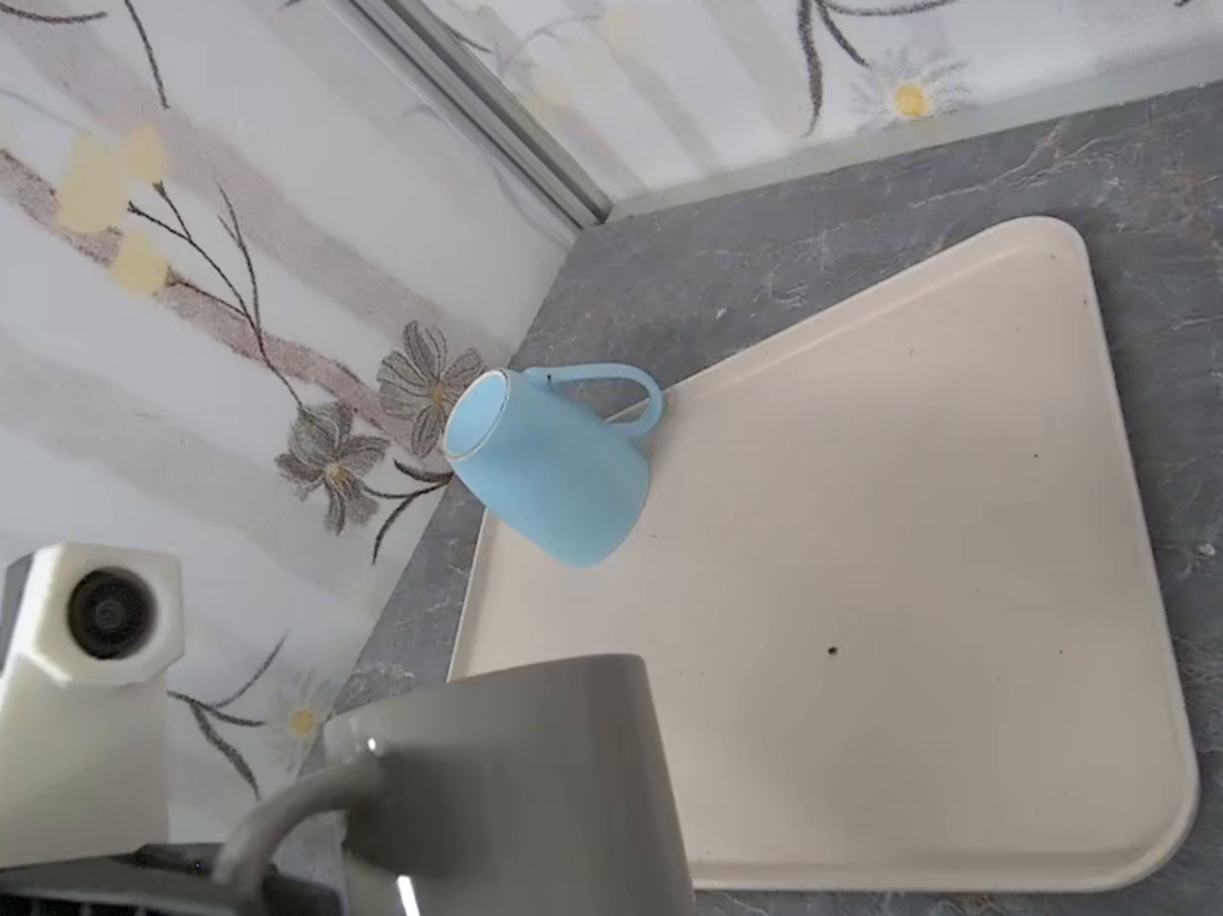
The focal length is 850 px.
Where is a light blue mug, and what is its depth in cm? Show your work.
Position in the image: (552, 472)
Endpoints: (444, 434), (649, 475)
Size in pixels = √((649 − 444)² + (475 − 434)²) = 209 px
True size ≈ 12.2 cm
Distance from the camera = focal length × true size ÷ size in pixels = 850 × 12.2 ÷ 209 = 49.6 cm
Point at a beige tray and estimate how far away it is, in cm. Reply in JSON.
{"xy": [910, 607], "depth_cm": 34.3}
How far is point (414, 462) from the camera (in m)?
0.737
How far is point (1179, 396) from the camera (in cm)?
30.6
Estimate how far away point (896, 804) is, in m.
0.312
